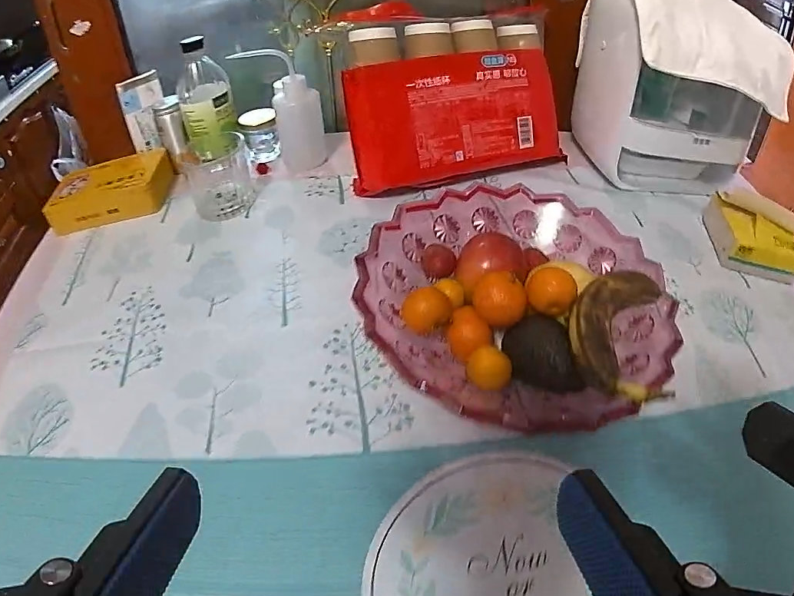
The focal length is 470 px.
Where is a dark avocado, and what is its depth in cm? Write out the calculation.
Pixel: (539, 349)
Edges: (526, 316), (552, 392)
Size in the image = sqrt((552 - 526)^2 + (392 - 316)^2) = 80 px
Real size ≈ 6.2 cm
Distance from the camera = focal length * real size / size in the image = 470 * 6.2 / 80 = 36.4 cm
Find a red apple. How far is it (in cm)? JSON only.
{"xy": [488, 253], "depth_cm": 38.9}
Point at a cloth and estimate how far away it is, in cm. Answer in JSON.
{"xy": [697, 34], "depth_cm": 35.6}
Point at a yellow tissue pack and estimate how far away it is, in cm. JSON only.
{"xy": [130, 187], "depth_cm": 53.6}
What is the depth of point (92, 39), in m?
0.502
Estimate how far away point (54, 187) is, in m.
1.454
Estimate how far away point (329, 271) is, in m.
0.479
